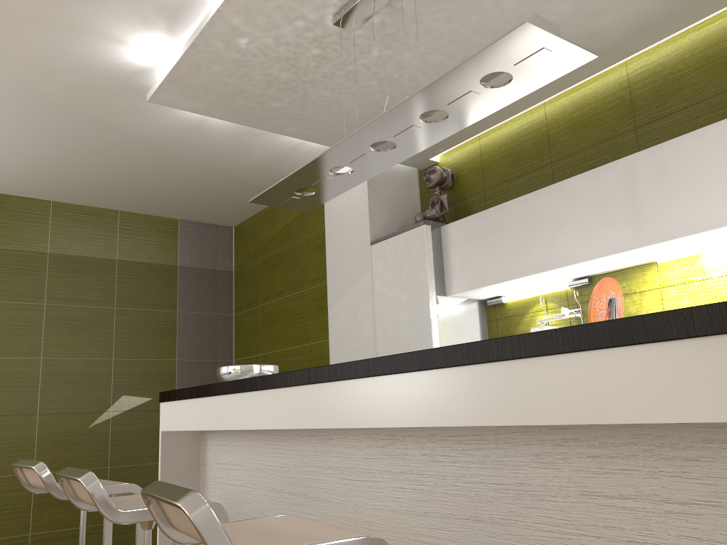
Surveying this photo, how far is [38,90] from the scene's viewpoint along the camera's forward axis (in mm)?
3384

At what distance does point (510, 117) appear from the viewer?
12.4 ft

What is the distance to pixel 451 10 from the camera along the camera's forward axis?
8.97ft

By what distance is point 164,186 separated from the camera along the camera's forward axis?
4841 mm

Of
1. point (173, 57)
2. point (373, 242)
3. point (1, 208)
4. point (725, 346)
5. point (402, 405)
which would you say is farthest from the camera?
point (1, 208)

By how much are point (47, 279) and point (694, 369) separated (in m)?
4.88

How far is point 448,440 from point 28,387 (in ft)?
13.0

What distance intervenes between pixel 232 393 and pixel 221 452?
2.22 feet

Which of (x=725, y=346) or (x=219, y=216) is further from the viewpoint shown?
(x=219, y=216)

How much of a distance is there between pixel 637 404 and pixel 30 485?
2.59 meters

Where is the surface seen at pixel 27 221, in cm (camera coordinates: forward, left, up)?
(490, 262, 40)

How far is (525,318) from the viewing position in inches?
144

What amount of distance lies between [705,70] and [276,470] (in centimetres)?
266

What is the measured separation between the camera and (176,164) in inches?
175

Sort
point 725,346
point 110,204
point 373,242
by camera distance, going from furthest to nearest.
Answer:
point 110,204 > point 373,242 > point 725,346

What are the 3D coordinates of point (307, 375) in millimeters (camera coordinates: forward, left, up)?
(2085, 187, -342)

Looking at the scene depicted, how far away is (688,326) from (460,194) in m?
3.16

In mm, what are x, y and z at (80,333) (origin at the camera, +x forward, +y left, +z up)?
(4966, 2231, -479)

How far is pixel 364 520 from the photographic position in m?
2.10

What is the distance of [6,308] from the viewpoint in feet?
15.4

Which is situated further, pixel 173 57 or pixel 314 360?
pixel 314 360

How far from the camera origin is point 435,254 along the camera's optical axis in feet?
12.3

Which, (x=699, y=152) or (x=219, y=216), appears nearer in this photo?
(x=699, y=152)
